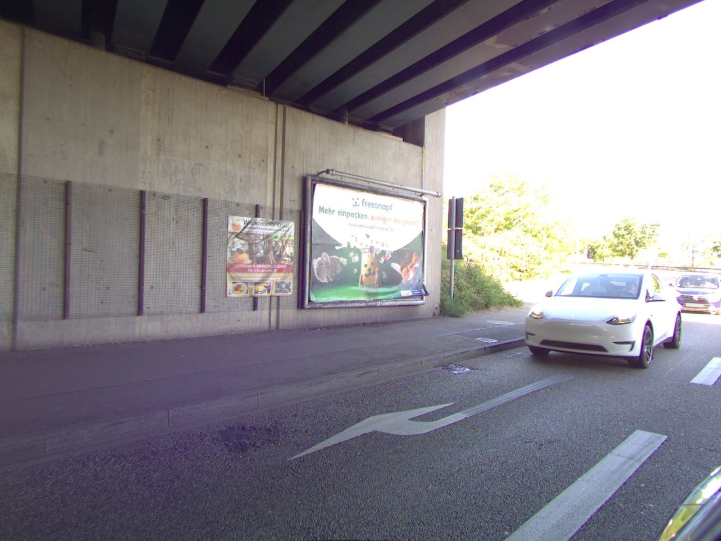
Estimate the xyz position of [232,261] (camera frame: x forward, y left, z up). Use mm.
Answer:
(8417, 2426, 163)

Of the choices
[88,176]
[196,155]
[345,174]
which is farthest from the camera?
[345,174]

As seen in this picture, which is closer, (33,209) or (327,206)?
(33,209)

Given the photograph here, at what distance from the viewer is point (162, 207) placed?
754 centimetres

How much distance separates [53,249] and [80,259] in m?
0.37

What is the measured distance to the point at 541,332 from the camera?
316 inches

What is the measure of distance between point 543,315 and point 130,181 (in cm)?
755

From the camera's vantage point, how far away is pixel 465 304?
1282 cm

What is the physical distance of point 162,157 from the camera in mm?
7525

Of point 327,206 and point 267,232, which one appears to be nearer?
point 267,232

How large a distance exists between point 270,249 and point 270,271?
16.1 inches

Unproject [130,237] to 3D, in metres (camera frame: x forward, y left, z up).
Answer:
(7.20, 3.76, 0.52)

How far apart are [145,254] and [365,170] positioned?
5.28 m

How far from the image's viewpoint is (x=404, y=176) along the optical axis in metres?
11.5

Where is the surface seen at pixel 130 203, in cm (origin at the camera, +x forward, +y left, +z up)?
(719, 375, 105)

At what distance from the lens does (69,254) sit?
659 cm

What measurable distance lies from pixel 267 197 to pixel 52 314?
4.13 m

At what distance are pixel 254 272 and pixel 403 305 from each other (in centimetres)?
434

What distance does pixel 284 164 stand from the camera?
914cm

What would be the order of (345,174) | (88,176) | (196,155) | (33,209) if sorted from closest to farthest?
(33,209)
(88,176)
(196,155)
(345,174)

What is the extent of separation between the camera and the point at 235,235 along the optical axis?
331 inches

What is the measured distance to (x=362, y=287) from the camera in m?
10.4

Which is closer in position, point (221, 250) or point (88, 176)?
point (88, 176)
